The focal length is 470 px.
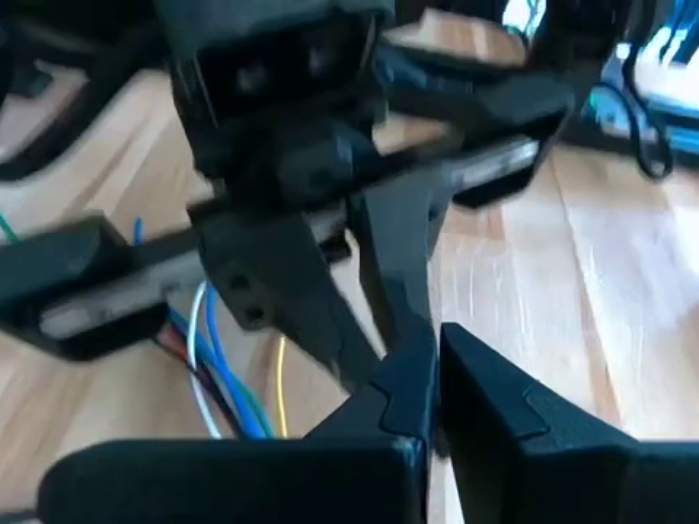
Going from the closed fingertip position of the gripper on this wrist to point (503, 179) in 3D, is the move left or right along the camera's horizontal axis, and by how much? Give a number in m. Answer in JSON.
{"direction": "right", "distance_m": 0.043}

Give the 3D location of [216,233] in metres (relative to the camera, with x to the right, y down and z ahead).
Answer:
(-0.036, -0.008, 0.132)

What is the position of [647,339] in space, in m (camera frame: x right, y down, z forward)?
(0.162, 0.042, 0.241)

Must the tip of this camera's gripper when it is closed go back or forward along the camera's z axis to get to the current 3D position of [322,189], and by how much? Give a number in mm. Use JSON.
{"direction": "forward", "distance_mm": 37}

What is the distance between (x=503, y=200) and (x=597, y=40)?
0.577ft

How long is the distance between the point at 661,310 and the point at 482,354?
0.233 m

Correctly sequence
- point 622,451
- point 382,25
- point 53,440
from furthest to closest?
point 53,440 > point 382,25 > point 622,451

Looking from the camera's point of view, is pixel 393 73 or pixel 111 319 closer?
pixel 111 319

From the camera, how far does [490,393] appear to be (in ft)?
0.224

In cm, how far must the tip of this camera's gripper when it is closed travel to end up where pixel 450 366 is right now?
2.2

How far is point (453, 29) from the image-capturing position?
44.2 cm

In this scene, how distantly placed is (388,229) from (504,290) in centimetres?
14.0

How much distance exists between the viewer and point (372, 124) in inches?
5.93

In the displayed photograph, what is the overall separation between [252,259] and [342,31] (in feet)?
0.210

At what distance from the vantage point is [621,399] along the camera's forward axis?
0.218 metres

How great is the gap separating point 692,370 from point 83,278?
10.87 inches

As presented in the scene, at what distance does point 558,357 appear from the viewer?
229mm

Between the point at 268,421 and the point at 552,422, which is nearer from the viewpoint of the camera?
the point at 552,422

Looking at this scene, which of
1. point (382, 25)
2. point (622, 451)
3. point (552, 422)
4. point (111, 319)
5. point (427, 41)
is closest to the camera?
point (622, 451)

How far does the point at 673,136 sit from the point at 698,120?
46 mm

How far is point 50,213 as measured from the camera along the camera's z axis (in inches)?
9.99

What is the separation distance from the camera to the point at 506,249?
0.271 meters

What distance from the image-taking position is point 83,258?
127 mm

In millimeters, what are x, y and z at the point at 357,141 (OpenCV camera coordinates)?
(3, -38, 148)

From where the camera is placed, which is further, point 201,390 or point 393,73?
point 393,73

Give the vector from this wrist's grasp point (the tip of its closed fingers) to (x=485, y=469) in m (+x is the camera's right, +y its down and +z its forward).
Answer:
(-0.001, 0.013, -0.039)

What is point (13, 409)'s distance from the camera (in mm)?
192
